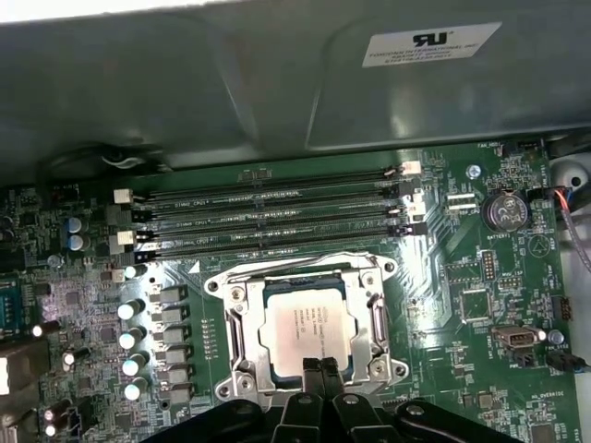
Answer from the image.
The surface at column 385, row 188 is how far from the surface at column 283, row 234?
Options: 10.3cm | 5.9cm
5.9cm
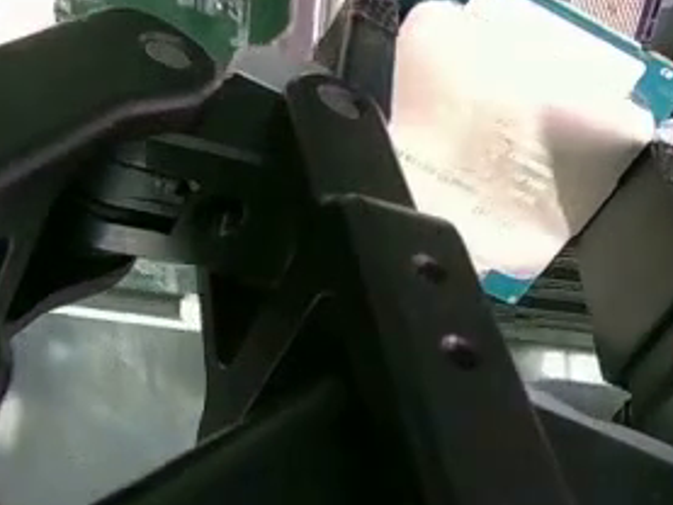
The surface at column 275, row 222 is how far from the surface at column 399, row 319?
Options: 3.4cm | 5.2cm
3.4cm
